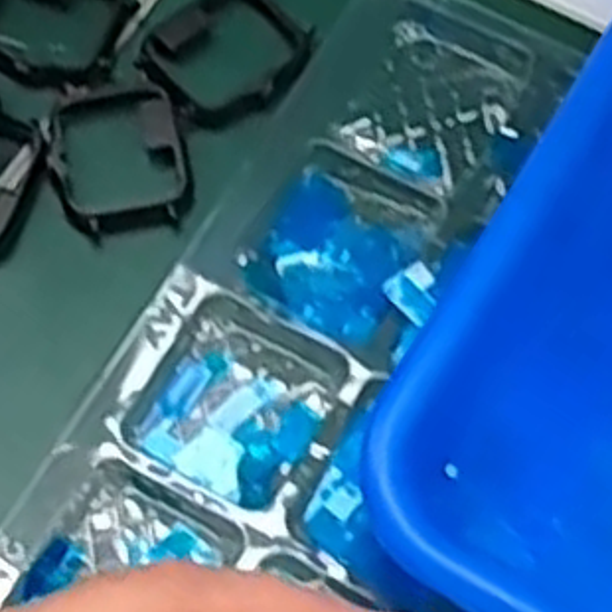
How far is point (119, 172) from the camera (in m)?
0.349
